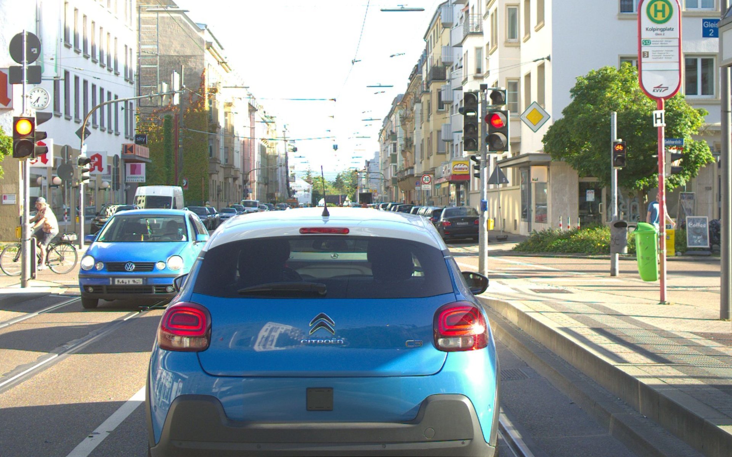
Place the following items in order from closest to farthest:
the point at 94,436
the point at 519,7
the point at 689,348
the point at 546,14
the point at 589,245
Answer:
the point at 94,436 → the point at 689,348 → the point at 589,245 → the point at 546,14 → the point at 519,7

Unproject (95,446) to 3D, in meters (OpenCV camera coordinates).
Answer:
(-1.67, 1.38, 8.12)

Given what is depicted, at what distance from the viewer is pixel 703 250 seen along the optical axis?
39203mm

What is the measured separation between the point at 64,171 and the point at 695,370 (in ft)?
155

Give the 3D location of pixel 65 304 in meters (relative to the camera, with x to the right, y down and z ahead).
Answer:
(-4.58, 1.23, 20.07)

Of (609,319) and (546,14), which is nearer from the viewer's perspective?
(609,319)

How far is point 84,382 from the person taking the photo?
11112 mm

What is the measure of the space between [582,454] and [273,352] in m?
2.94

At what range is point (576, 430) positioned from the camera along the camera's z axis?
8.77 meters

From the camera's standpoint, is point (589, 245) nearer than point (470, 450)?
No

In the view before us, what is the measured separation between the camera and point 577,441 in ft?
27.9

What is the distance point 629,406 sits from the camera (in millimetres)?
9085

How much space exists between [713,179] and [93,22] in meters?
29.2

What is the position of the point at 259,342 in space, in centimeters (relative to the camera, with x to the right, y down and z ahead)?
(-47, 53, 591)

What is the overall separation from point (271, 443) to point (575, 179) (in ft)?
145

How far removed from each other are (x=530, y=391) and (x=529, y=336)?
312 cm

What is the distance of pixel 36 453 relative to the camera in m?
7.99

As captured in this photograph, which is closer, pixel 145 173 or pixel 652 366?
pixel 652 366

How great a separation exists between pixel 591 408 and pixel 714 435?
2.50m

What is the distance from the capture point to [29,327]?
53.4 ft

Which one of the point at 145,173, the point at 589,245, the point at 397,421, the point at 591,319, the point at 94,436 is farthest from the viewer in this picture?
the point at 145,173

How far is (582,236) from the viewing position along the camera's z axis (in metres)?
41.0

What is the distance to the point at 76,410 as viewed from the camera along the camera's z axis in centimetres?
970
